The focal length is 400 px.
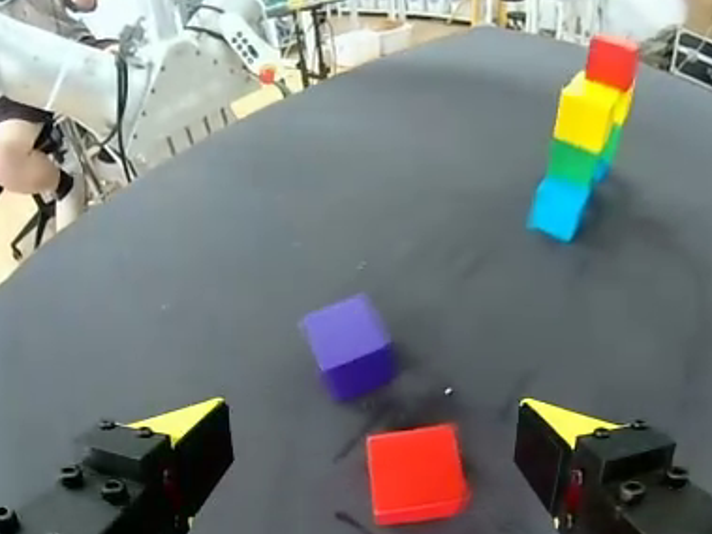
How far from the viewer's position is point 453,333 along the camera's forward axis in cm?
19.2

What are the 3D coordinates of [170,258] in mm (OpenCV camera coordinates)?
(-132, -6, 261)

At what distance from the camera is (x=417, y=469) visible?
0.391ft

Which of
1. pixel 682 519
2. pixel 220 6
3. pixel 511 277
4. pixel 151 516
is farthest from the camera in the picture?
pixel 220 6

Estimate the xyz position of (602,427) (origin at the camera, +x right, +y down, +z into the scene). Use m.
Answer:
(0.055, 0.037, 0.072)

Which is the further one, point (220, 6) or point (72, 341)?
point (220, 6)

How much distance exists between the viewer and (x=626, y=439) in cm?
6.2

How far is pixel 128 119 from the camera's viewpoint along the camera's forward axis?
0.543 meters

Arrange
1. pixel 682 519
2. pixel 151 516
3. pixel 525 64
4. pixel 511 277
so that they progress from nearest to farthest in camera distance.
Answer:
pixel 682 519
pixel 151 516
pixel 511 277
pixel 525 64

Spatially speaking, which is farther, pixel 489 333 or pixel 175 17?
pixel 175 17

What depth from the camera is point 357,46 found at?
2.788m

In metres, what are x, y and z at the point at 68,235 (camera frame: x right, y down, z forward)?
(-0.274, -0.029, 0.304)

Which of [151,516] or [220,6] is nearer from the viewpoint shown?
[151,516]

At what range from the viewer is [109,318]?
0.738 feet

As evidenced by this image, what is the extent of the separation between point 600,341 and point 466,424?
0.084 meters

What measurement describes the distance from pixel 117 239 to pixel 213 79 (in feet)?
1.475

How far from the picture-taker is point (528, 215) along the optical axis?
0.248m

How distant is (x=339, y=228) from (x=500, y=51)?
0.486 meters

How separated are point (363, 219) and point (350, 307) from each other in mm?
104

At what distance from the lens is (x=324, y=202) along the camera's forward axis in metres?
0.283

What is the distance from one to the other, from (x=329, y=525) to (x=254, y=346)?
9.9 cm

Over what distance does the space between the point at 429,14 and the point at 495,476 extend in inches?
199.25

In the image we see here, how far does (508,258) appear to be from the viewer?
223mm
